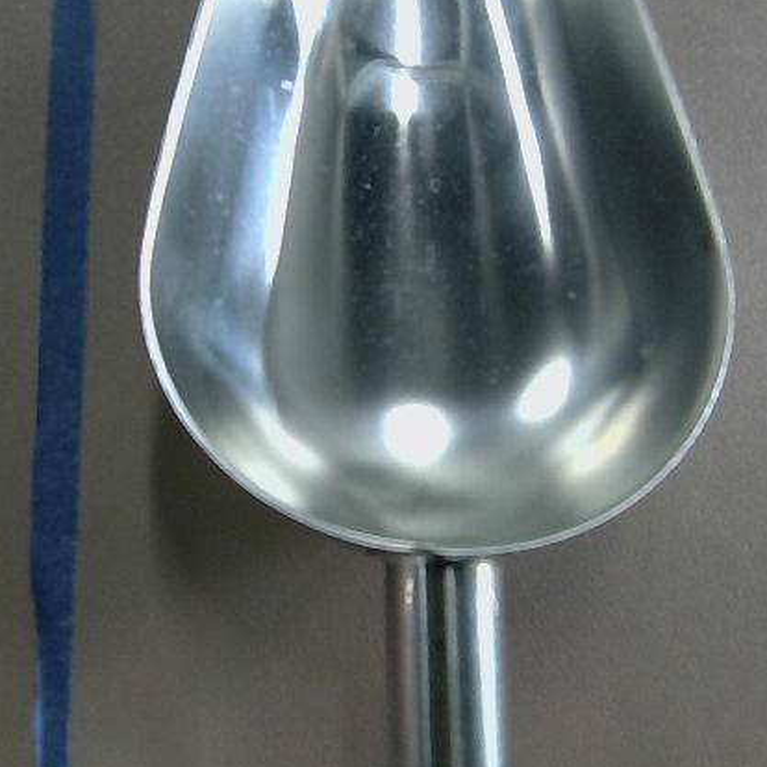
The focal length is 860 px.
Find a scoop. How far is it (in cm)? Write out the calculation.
Location: (440, 293)
Edge pixels: (173, 405), (712, 405)
Size in pixels = 712 - 173 = 539 px
True size ≈ 10.5 cm
Distance from the camera = focal length * true size / size in pixels = 860 * 10.5 / 539 = 16.8 cm
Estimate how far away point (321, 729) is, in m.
0.176
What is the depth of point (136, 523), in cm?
17.9
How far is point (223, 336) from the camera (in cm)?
16.2
